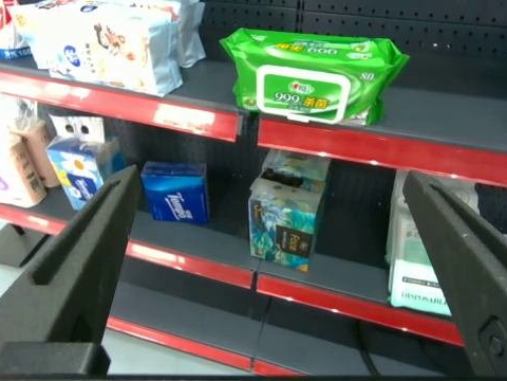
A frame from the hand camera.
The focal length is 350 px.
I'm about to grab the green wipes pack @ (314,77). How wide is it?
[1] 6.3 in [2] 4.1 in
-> [2]
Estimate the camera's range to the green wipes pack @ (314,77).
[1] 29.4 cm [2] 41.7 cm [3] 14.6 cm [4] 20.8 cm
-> [2]
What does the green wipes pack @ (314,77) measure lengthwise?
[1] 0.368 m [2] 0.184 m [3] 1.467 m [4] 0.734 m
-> [2]
